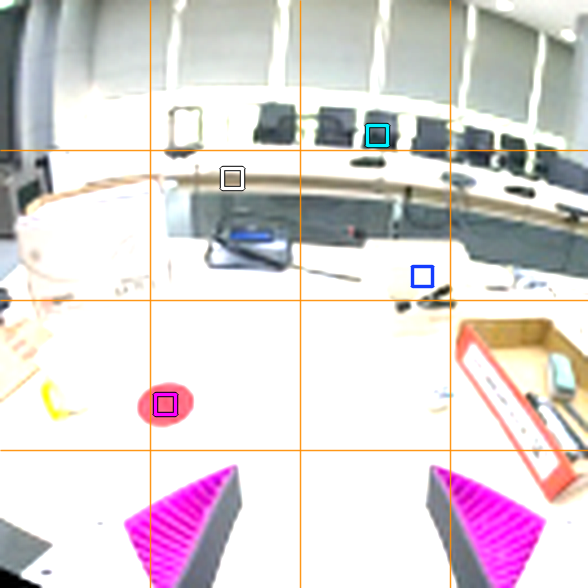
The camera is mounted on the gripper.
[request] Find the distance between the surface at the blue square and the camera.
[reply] It's 74.8 centimeters away.
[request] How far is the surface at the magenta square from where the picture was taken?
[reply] Maybe 52.5 centimeters.
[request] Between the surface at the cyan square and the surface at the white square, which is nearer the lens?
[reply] The surface at the white square is closest.
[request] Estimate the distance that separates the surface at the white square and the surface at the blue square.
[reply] Around 152.1 centimeters.
